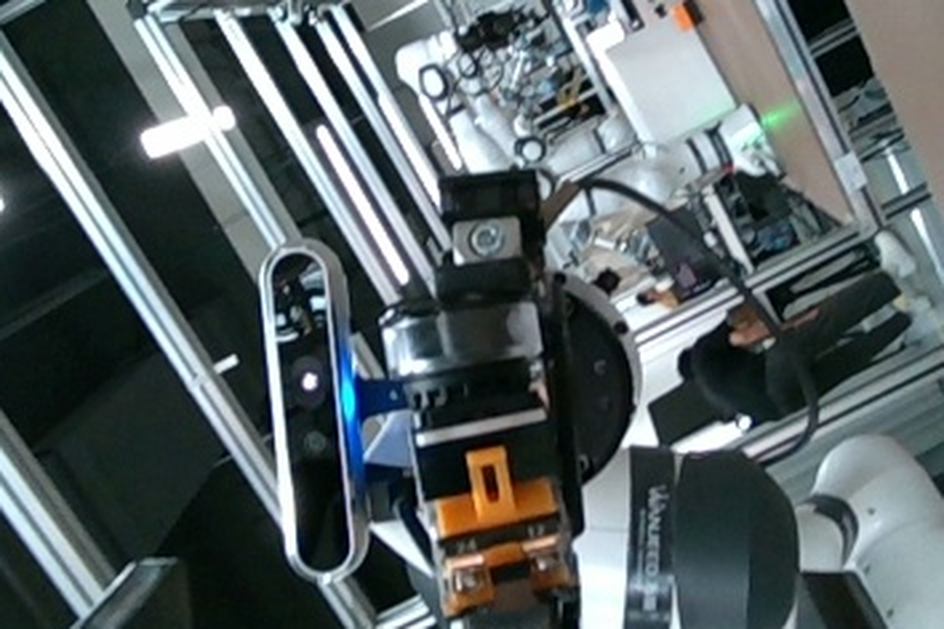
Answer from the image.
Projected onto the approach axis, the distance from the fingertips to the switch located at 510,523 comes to 5.2 cm.
